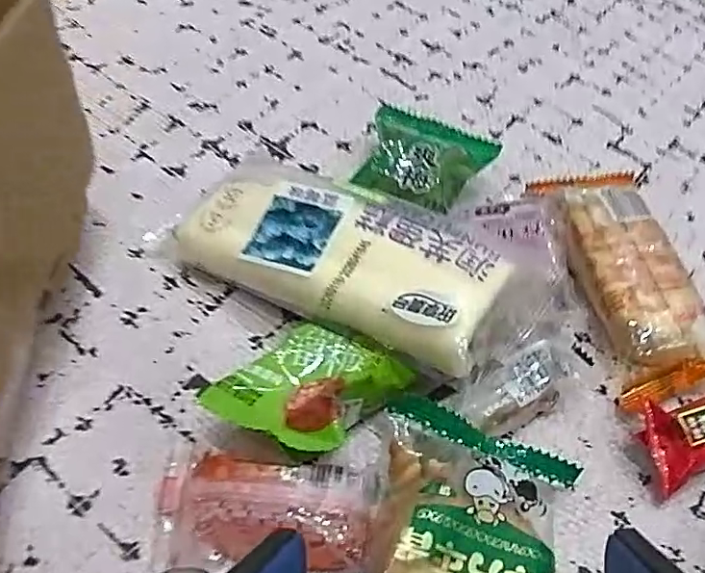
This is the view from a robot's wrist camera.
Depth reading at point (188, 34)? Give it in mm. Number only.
354
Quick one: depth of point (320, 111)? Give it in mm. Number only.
319
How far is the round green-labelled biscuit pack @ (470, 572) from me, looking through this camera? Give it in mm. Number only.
156
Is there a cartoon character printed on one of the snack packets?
Yes, one of the packets has a cartoon character printed on it.
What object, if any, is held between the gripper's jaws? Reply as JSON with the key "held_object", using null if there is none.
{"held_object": null}
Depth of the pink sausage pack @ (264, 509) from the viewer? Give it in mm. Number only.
176
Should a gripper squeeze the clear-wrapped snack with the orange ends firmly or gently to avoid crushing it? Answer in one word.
Gently
